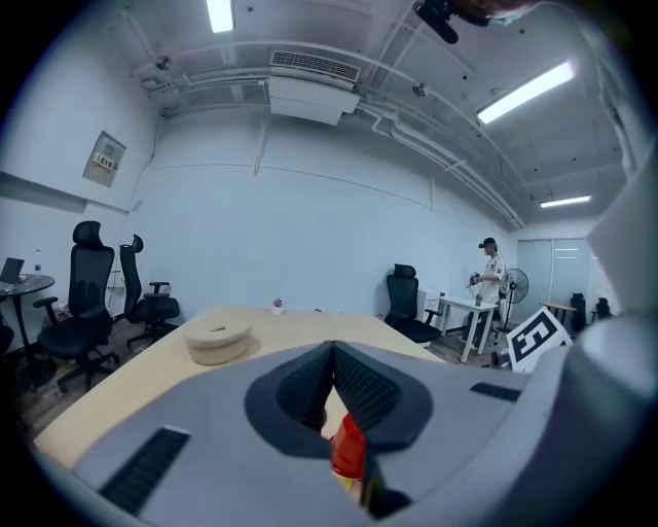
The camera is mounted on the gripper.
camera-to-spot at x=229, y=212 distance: 1.53 m
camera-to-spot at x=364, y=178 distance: 1.88 m
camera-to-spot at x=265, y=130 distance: 1.52 m
